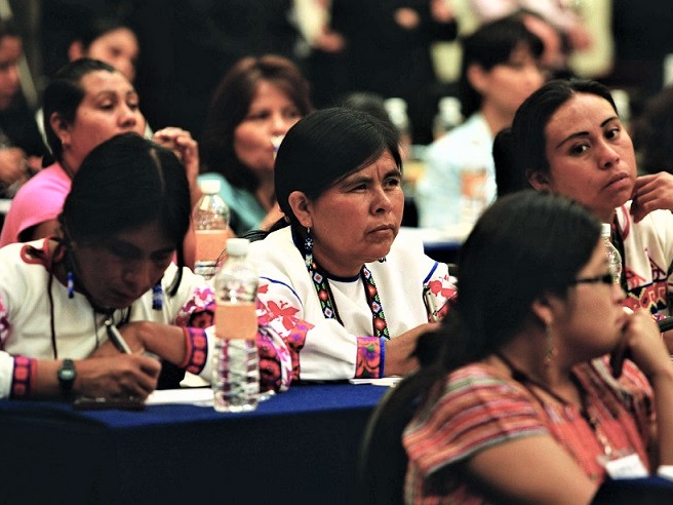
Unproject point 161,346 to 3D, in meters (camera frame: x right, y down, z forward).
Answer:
(-0.34, 0.18, 5.07)

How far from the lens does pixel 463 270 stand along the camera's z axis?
3909 mm

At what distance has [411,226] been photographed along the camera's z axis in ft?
45.7

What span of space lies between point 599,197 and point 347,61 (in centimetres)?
1170

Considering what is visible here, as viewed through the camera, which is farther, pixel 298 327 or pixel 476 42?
pixel 476 42

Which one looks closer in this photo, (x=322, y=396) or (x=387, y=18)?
(x=322, y=396)

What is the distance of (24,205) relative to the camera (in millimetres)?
7679

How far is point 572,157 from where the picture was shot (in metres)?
6.54

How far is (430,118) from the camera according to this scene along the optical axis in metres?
18.0

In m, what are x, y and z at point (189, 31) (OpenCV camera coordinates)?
(-0.86, -1.28, 15.32)

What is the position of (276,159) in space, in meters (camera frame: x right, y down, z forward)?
(-0.14, -0.22, 6.12)

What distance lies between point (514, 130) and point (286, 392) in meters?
1.81

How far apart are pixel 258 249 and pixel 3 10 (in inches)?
349

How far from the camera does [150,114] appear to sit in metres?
13.8

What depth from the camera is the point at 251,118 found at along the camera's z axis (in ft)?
32.4

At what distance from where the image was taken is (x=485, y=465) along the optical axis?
3550 mm

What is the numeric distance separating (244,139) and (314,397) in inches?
189

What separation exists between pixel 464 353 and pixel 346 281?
2233 millimetres

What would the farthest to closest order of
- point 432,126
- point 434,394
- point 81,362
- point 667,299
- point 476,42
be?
1. point 432,126
2. point 476,42
3. point 667,299
4. point 81,362
5. point 434,394

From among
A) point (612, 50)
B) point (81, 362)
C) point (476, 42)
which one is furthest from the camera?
point (612, 50)

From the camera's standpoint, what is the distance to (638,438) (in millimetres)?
4154

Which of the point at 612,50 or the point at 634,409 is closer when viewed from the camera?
the point at 634,409

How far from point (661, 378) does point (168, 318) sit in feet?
4.77
